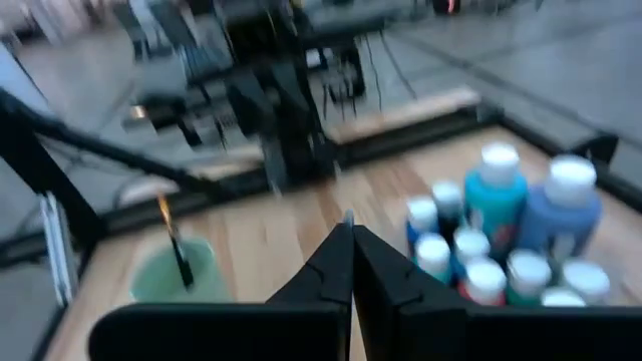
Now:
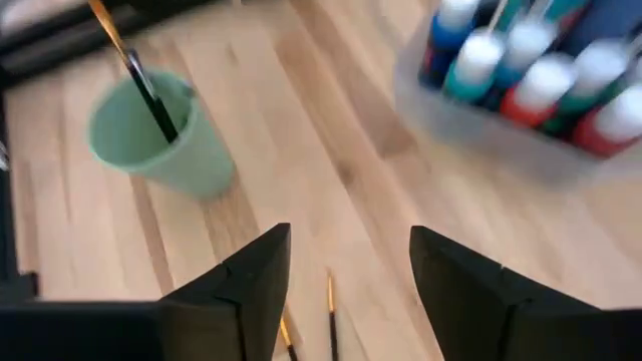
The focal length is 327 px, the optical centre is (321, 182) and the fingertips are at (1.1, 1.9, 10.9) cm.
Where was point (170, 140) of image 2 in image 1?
[186, 285]
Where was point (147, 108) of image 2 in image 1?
[177, 265]
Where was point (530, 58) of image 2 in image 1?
[469, 258]
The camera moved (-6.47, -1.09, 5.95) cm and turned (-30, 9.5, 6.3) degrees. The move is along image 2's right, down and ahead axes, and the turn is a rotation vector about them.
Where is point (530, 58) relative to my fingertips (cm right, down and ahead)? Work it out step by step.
Match in image 1: (469, 258)
Lens distortion: small
Without the rotation = (469, 258) rotated by (30, -9.5, -6.3) degrees = (408, 69)
Parallax in x = 408 - 530 = -122 px
Pixels from centre = 408 - 321 = 87 px
Depth = (focal length × move right - pixels from centre × move ahead) / parallax = (327 × (-6.47) - 87 × 5.95) / (-122) = (-2115.69 - 517.65) / (-122) = -2633.34 / (-122) = 21.6 cm
Right of the camera ≈ 14.0 cm
Down from the camera ≈ -8.3 cm
From the fingertips = (right, down, depth) - fingertips = (14.0, -8.3, 21.6) - (1.1, 1.9, 10.9) = (12.9, -10.2, 10.7) cm
Between the fingers? no
